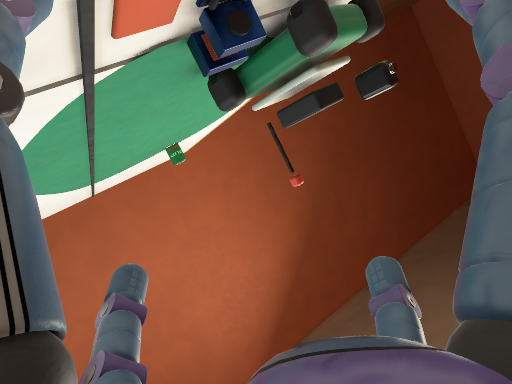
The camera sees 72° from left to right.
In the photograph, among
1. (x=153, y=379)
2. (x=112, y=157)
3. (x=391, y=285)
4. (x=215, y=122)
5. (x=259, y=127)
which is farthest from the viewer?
(x=259, y=127)

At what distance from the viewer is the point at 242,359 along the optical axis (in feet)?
16.053

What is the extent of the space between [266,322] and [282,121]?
4659 millimetres

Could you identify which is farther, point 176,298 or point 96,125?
point 176,298

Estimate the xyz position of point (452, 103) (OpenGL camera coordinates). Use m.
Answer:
(4.000, 1.802, -7.198)

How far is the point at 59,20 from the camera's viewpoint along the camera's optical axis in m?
0.419

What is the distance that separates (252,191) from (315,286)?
1.791 meters

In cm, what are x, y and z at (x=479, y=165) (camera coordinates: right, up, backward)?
(4.5, 0.5, -7.1)

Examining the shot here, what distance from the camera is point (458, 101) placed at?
708.0cm

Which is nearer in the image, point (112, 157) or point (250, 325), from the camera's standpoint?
point (112, 157)

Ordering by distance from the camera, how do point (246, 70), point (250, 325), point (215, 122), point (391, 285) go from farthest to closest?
1. point (250, 325)
2. point (215, 122)
3. point (246, 70)
4. point (391, 285)

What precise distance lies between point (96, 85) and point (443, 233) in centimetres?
679.3

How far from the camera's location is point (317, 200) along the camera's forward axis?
5.640 meters

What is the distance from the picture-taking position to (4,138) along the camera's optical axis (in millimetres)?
69

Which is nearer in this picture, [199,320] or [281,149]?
[281,149]

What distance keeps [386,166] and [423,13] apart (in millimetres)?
3171

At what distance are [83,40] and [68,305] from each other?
4.382 meters

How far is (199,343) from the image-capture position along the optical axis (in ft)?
15.316

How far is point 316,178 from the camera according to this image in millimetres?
5670

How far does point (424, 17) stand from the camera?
6854 mm

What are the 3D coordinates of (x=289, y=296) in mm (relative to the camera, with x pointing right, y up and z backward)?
(500, -1561, -5281)

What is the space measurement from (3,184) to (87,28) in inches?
17.93

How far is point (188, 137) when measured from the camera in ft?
7.185
